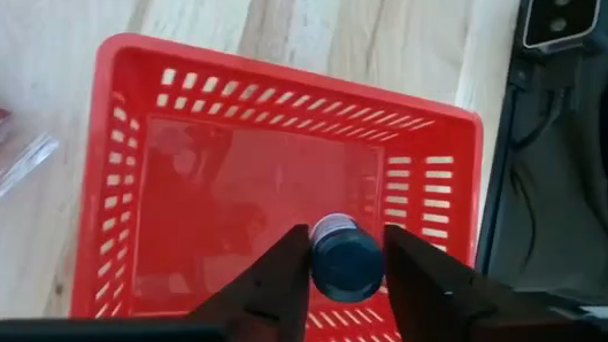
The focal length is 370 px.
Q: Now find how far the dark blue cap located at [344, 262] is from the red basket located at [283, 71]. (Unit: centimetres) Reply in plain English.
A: Measured point to point, the red basket located at [283, 71] and the dark blue cap located at [344, 262] are 6.7 cm apart.
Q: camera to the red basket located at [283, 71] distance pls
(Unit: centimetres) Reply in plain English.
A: From where the picture was taken, the red basket located at [283, 71] is about 12.5 cm away.
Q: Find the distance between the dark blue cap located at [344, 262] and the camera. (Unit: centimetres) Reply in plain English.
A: The camera's distance to the dark blue cap located at [344, 262] comes out to 9.3 cm.
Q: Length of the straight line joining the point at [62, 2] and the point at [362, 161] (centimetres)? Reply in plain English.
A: The point at [62, 2] and the point at [362, 161] sit about 15.2 cm from each other.
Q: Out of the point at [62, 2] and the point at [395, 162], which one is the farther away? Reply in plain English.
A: When the point at [62, 2] and the point at [395, 162] are compared by camera distance, the farther is the point at [395, 162].
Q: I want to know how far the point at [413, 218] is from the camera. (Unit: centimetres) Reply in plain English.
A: The z-distance from the camera to the point at [413, 218] is 19.0 cm.
